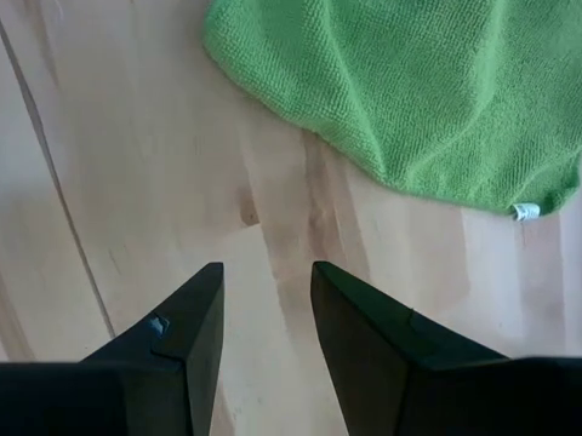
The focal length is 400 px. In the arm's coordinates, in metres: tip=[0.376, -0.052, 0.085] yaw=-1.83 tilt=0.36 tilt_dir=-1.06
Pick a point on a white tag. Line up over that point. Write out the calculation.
White tag: at (526, 210)
Spot straight below the gripper: (213, 234)
Gap right in the picture ≈ 0.209 m
Gap up in the picture ≈ 0.007 m
Picture right, in the arm's axes = (cos(yaw), sin(yaw)) = (cos(-1.83), sin(-1.83)) = (-0.256, -0.967)
Picture up, in the arm's axes = (-sin(yaw), cos(yaw)) = (0.967, -0.256)
Move = gap right * picture right + gap up * picture up = 0.209 * (-0.256, -0.967) + 0.007 * (0.967, -0.256) = (-0.047, -0.204) m
New position = tip + move = (0.376, -0.052) + (-0.047, -0.204) = (0.329, -0.256) m
Length of the move = sqrt((-0.047)^2 + (-0.204)^2) = 0.209 m
Lined up before moving (within 0.02 m)? 0.209 >= 0.02, so no
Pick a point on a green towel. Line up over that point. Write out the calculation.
Green towel: at (456, 90)
Spot straight below the gripper: (213, 234)
Gap right in the picture ≈ 0.128 m
Gap up in the picture ≈ 0.074 m
Picture right, in the arm's axes = (cos(yaw), sin(yaw)) = (cos(-1.83), sin(-1.83)) = (-0.256, -0.967)
Picture up, in the arm's axes = (-sin(yaw), cos(yaw)) = (0.967, -0.256)
Move = gap right * picture right + gap up * picture up = 0.128 * (-0.256, -0.967) + 0.074 * (0.967, -0.256) = (0.039, -0.143) m
New position = tip + move = (0.376, -0.052) + (0.039, -0.143) = (0.415, -0.195) m
Length of the move = sqrt(0.039^2 + (-0.143)^2) = 0.148 m
Lined up before moving (within 0.02 m)? 0.148 >= 0.02, so no
